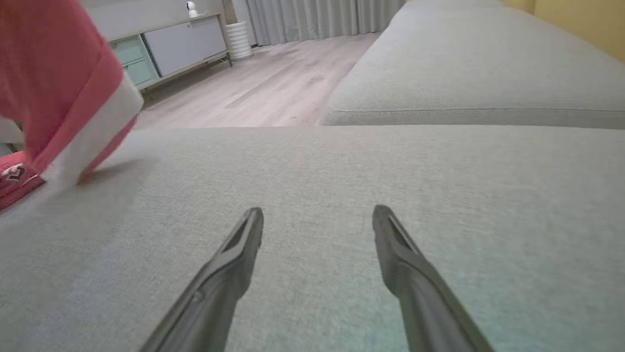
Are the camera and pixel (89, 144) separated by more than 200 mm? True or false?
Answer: true
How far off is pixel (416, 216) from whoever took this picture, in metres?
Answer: 0.177 m
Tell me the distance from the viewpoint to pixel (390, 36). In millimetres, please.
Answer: 915 mm
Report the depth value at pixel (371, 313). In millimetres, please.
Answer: 129 mm
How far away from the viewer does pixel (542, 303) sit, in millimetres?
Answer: 119 mm
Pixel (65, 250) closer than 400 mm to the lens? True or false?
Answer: true
